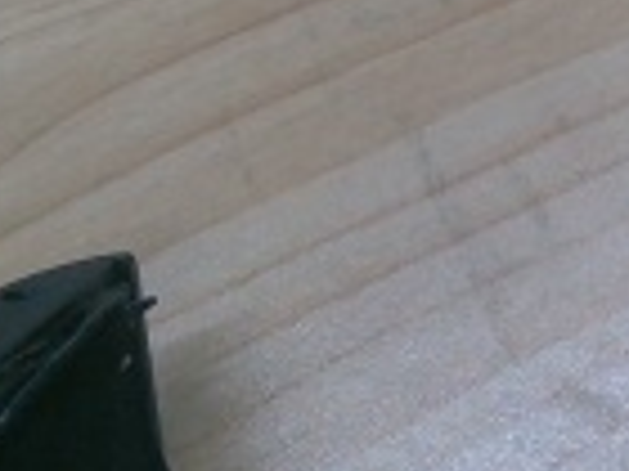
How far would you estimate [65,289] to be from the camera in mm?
81

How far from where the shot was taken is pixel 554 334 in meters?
0.099

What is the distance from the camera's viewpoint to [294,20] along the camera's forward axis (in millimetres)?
121

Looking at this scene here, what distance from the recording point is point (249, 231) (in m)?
0.111

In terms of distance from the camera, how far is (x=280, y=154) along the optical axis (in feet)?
0.373

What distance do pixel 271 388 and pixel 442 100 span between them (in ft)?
0.125

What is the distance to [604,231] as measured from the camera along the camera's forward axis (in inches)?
4.02

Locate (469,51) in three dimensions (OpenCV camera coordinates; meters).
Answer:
(0.019, -0.022, 0.115)

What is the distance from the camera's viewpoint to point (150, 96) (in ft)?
0.395

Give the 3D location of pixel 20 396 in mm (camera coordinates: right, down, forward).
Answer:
(-19, 11, 71)

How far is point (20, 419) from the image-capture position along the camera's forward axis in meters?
0.071

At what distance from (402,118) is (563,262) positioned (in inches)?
1.01

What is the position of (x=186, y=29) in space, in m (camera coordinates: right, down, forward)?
(-0.015, -0.025, 0.124)

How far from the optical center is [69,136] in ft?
0.394
